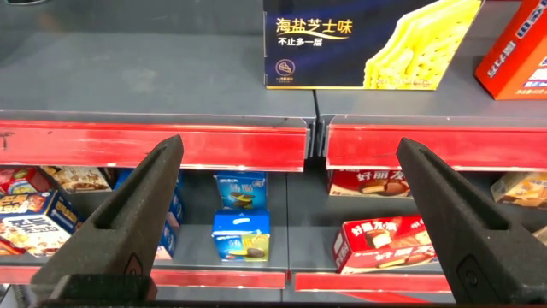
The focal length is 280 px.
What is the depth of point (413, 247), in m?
0.47
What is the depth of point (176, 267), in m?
0.53
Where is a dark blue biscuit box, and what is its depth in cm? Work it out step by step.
Position in the image: (242, 185)
Endpoints: (219, 190), (266, 190)
Size in the image = 266 - 219 = 47 px
Real size ≈ 9.3 cm
Distance = focal length * real size / size in the image = 280 * 9.3 / 47 = 55.4 cm
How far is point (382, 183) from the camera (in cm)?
59.9
